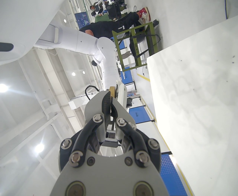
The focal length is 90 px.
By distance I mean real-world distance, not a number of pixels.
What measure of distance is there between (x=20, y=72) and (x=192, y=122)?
380.9 cm

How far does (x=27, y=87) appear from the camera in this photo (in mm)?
2581

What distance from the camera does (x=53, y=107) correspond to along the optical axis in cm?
331.2

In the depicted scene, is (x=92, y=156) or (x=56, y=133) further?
(x=56, y=133)

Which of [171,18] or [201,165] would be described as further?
[171,18]

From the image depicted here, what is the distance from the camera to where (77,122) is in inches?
159.09

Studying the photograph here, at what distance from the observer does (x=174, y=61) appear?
0.30m

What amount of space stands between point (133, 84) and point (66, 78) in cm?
426.2

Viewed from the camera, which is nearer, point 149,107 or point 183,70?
point 183,70

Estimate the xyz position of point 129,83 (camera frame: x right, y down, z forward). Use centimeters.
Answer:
(116.1, -108.0, 629.3)

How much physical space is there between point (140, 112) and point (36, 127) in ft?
13.20

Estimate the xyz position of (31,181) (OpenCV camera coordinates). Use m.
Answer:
(-2.139, 2.195, 2.040)

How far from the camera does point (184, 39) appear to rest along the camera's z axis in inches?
8.81

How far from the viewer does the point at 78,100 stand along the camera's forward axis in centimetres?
393.5

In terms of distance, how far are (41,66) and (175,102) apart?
167.39 inches

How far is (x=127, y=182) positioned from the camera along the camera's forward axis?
0.163 feet

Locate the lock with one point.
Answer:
(112, 91)

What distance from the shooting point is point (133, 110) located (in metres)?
4.55
